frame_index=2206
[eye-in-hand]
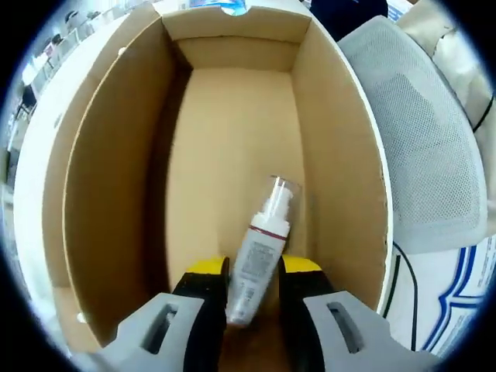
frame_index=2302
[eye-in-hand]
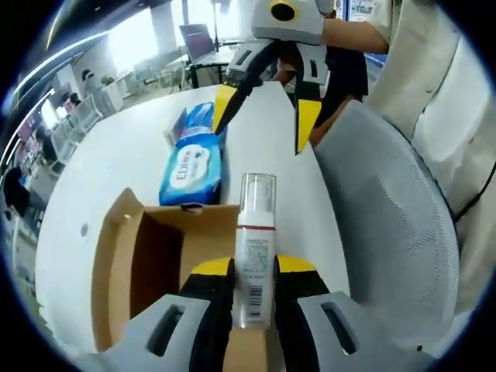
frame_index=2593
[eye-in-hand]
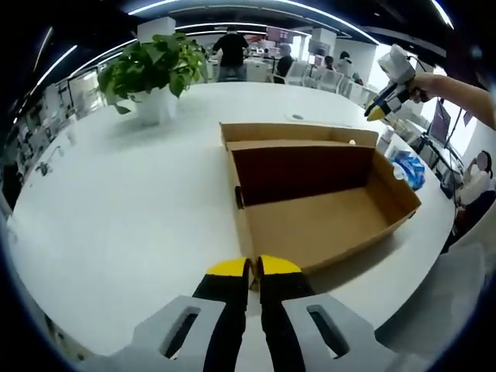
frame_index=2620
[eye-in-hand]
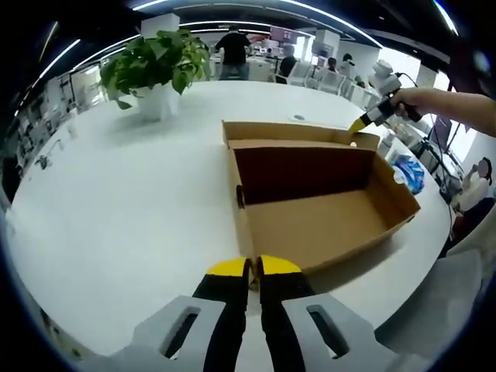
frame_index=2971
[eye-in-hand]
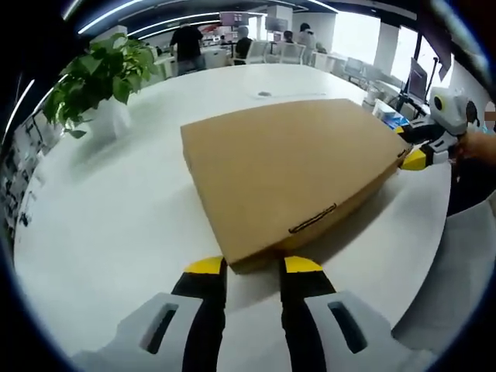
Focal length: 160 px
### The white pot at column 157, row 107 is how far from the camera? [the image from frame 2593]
About 39.7 cm.

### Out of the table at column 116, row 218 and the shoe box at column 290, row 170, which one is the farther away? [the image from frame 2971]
The table is further away.

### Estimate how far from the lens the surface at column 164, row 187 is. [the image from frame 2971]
Maybe 22.2 cm.

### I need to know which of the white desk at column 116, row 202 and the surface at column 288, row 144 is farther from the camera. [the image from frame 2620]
The more distant is the surface at column 288, row 144.

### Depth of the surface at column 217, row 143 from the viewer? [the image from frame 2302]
The depth is 32.6 cm.

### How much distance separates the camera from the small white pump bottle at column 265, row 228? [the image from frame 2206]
Maybe 10.6 cm.

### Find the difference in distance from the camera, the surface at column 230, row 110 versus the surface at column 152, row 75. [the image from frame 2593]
My estimate is 23.2 cm.

